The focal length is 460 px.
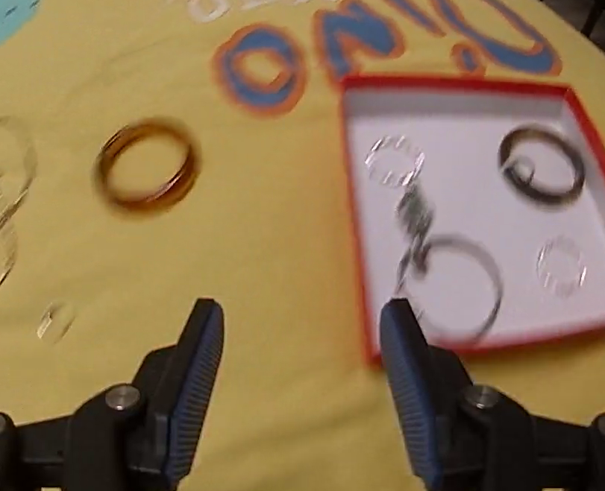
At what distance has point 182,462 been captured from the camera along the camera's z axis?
78 mm

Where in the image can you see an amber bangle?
[142, 203]

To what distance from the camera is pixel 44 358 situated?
23.8 centimetres

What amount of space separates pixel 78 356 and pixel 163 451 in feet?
0.658

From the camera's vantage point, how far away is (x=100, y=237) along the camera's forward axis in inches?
10.98

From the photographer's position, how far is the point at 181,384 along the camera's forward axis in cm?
8.6

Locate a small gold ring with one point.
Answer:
[56, 319]

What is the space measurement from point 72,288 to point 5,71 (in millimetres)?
266

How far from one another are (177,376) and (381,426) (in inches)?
6.92

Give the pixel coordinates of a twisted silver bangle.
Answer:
(393, 166)

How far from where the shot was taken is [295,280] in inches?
10.70

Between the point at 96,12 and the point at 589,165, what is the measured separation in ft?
1.664

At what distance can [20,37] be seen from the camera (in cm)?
39.5

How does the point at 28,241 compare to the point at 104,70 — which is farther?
the point at 104,70

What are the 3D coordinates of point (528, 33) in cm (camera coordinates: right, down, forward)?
(25.3, -22.9, 42.4)

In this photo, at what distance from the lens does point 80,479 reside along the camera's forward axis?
5.9 cm

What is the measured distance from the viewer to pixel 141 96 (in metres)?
0.343

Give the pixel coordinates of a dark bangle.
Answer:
(548, 200)

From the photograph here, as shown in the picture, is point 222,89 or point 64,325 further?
point 222,89

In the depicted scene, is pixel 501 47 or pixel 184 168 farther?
pixel 501 47

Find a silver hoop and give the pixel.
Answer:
(488, 300)

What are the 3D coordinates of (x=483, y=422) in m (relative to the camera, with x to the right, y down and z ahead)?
(0.031, 0.032, 0.072)

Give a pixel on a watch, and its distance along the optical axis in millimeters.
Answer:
(414, 214), 301 millimeters
